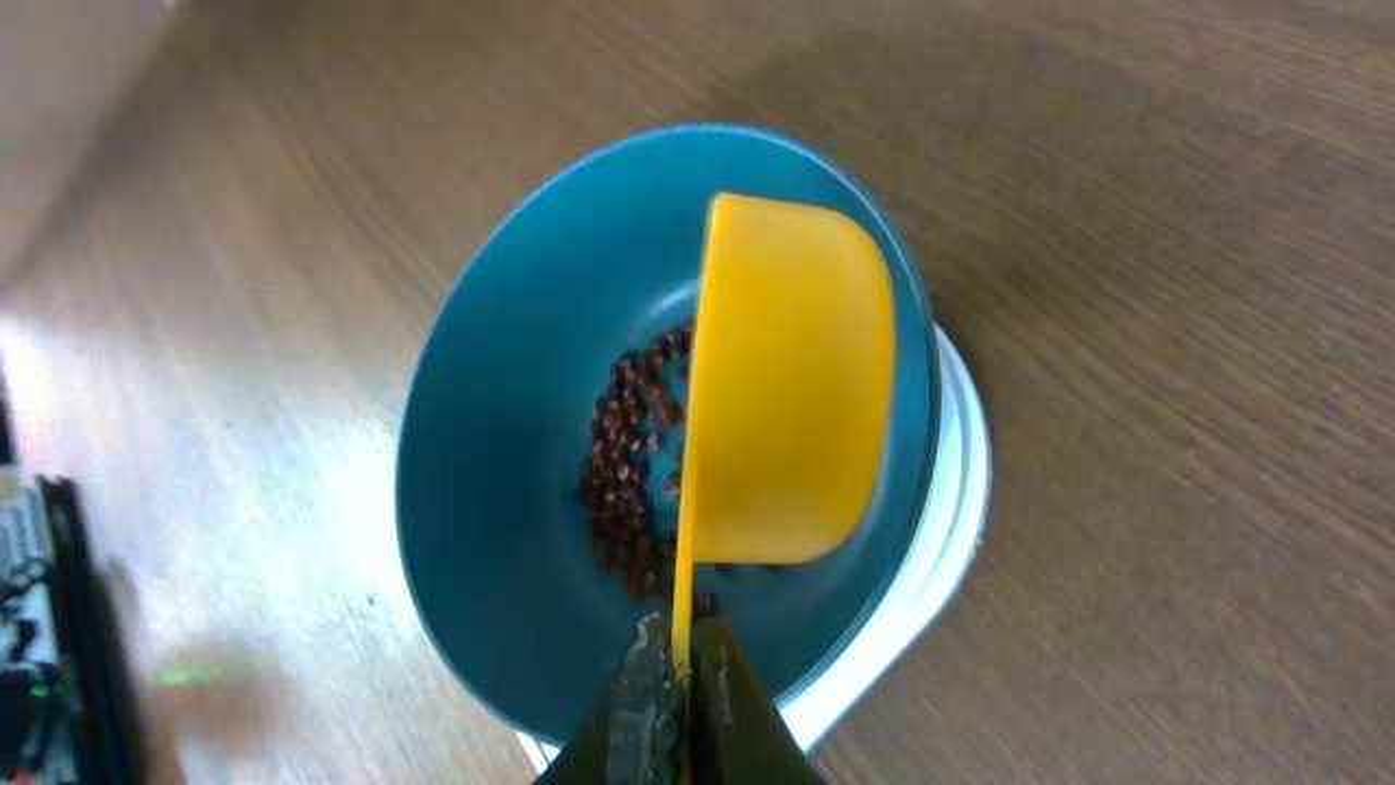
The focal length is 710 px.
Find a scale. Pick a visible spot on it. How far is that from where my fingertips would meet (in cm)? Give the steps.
Where the fingertips would meet: at (689, 651), depth ≈ 9.5 cm
Scale: at (947, 537), depth ≈ 20.6 cm
Ahead = object depth − fingertip depth = 20.6 − 9.5 = 11.1 cm
Right of the fingertips ≈ 7.5 cm
Down from the fingertips ≈ 0.8 cm
Distance = √(ahead² + right² + down²) = √(11.1² + 7.5² + 0.8²) = 13.4 cm
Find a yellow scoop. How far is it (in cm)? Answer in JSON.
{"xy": [796, 330], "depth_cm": 10.0}
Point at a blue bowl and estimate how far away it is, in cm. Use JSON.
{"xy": [578, 282], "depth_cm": 25.2}
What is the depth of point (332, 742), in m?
0.35
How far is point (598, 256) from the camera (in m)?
0.25
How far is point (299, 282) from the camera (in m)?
0.47
